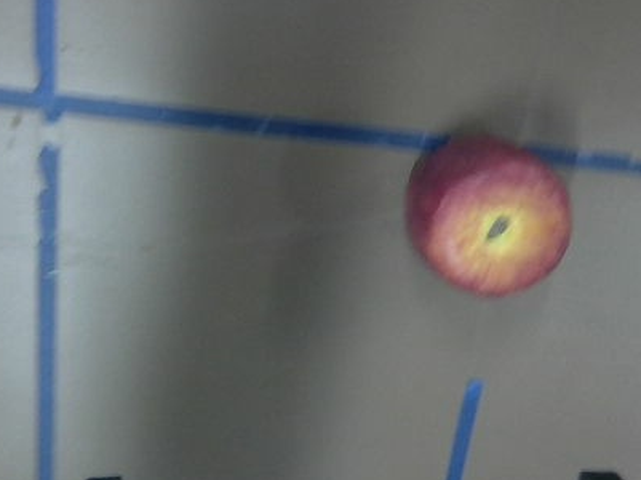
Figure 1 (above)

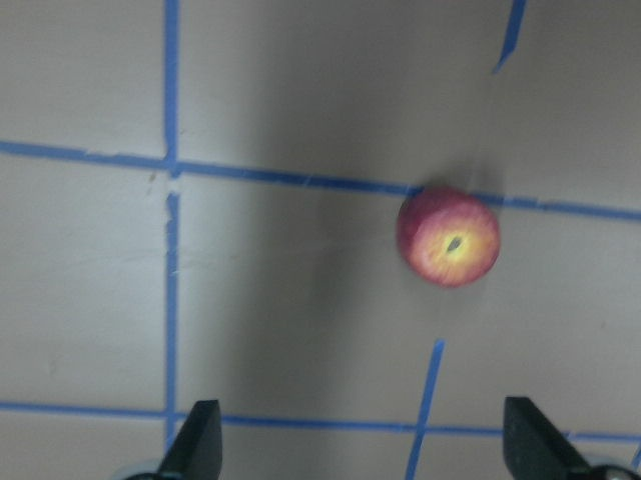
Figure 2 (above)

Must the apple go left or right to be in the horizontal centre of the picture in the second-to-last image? Left.
